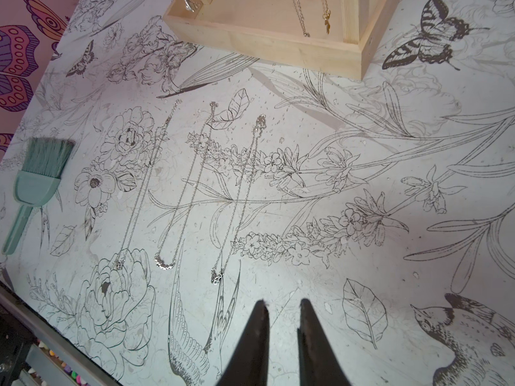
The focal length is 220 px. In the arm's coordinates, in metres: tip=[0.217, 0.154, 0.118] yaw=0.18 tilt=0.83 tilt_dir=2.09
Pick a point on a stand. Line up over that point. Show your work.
Stand: at (278, 36)
Going straight down, the gripper lands at: (324, 288)
Error right in the image: about -0.029 m
Error up in the image: about 0.238 m
Image right, in the arm's axes = (cos(yaw), sin(yaw)) = (cos(0.18), sin(0.18)) = (0.984, 0.179)
Image up, in the arm's axes = (-sin(yaw), cos(yaw)) = (-0.179, 0.984)
Move = error right * image right + error up * image up = -0.029 * (0.984, 0.179) + 0.238 * (-0.179, 0.984) = (-0.071, 0.229) m
Goal = tip + move = (0.217, 0.154) + (-0.071, 0.229) = (0.146, 0.383) m
Length of the move = sqrt((-0.071)^2 + 0.229^2) = 0.240 m
Lined up before moving (within 0.02 m)? 0.240 >= 0.02, so no
